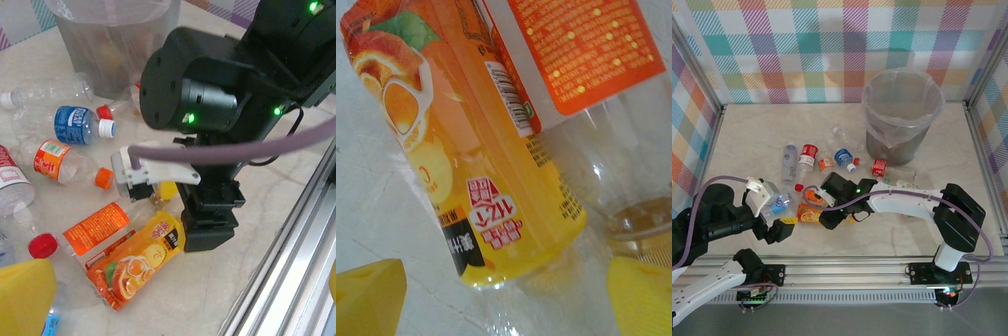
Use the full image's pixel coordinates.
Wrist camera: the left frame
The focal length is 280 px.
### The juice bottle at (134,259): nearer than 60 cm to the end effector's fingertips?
Yep.

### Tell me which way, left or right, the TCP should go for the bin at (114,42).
For the bin at (114,42), it's left.

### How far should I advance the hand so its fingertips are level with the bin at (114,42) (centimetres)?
42.5 cm along the approach axis.

